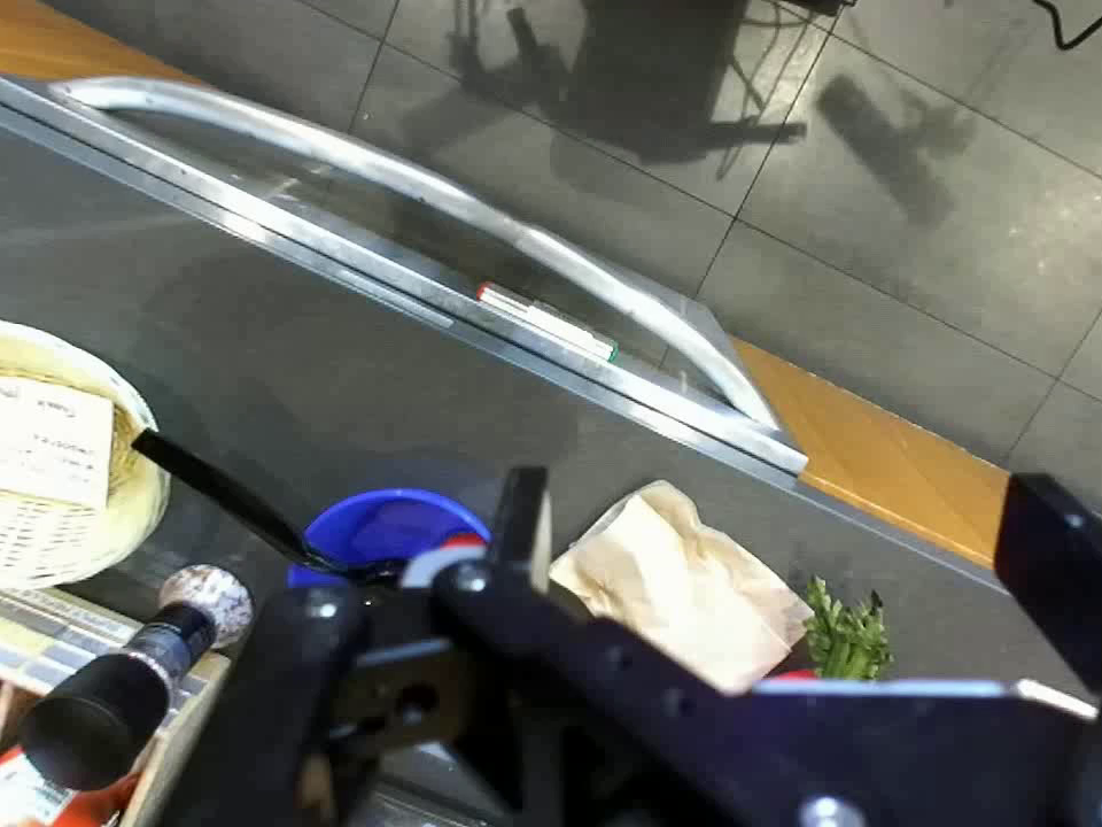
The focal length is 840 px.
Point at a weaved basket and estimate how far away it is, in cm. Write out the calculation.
Pixel: (16, 551)
Endpoints: (29, 327), (29, 589)
Apparent size = 589 - 327 = 262 px
Real size: about 16.3 cm
Depth = focal length * real size / apparent size = 840 * 16.3 / 262 = 52.3 cm
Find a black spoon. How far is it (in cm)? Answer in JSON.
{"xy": [223, 495], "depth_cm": 49.2}
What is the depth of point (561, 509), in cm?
55.1
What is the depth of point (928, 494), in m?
0.88
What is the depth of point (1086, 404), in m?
1.45
